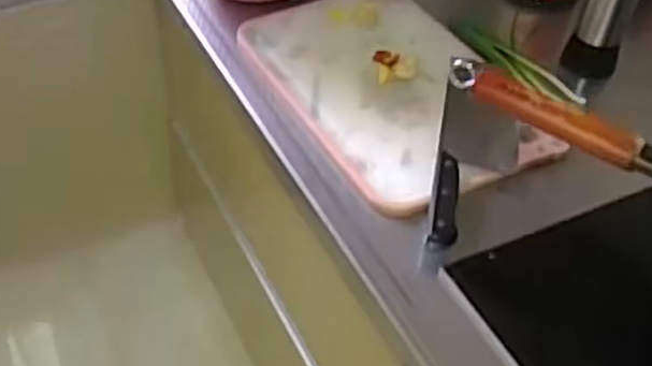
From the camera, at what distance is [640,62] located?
118.8 centimetres

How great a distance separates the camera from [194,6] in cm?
102.5

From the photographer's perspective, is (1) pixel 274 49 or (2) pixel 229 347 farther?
(2) pixel 229 347

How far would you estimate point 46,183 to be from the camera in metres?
1.543

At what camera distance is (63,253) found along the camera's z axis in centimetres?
155.8

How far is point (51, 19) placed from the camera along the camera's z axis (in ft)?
4.624

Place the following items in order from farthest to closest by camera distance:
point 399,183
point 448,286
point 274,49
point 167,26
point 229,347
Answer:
point 229,347 > point 167,26 > point 274,49 > point 399,183 > point 448,286

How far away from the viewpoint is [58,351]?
1.533 meters

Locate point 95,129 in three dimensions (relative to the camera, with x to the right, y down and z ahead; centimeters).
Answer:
(-47.2, -10.9, 153.2)

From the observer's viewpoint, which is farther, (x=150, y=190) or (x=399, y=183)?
(x=150, y=190)

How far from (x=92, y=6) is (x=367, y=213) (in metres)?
0.855

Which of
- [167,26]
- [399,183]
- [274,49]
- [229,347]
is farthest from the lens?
[229,347]

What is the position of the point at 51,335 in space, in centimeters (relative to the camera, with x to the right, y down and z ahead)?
(-56.0, 31.1, 154.4)

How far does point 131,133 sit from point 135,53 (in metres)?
0.167

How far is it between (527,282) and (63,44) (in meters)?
0.992

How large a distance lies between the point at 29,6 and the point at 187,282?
24.16 inches

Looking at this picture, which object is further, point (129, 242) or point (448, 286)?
point (129, 242)

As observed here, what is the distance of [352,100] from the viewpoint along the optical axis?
2.986 feet

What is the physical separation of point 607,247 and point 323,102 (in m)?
0.332

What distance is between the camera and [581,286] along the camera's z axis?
33.69 inches

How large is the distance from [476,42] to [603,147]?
33.9 cm

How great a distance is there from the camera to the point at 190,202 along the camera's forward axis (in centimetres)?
152.1

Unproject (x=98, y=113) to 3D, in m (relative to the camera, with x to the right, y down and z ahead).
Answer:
(-0.462, -0.141, 1.521)
